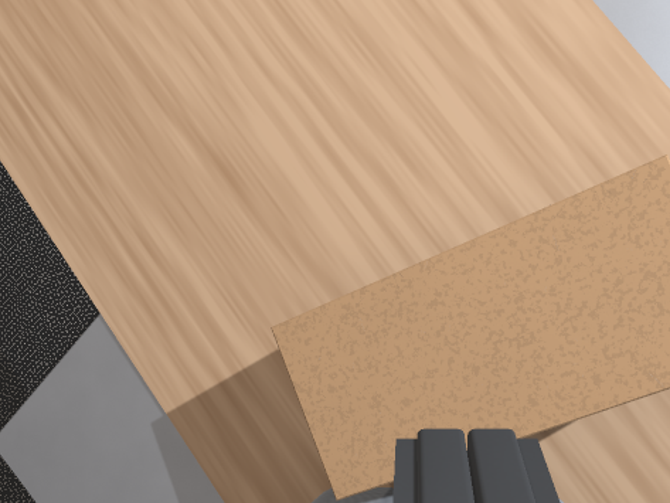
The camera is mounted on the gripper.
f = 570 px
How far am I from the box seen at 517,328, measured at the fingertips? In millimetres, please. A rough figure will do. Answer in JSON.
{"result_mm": 116}

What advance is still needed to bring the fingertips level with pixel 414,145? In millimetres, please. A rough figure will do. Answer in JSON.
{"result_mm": 213}

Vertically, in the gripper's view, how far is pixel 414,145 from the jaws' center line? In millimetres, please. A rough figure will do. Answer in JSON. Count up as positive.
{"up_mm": 43}

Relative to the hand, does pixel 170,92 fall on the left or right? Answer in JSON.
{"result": "left"}

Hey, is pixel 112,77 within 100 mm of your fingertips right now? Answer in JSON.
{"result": false}

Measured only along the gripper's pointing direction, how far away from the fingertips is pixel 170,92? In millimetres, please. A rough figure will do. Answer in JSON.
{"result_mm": 259}

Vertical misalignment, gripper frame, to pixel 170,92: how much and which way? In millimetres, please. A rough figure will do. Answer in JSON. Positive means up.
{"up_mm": 68}

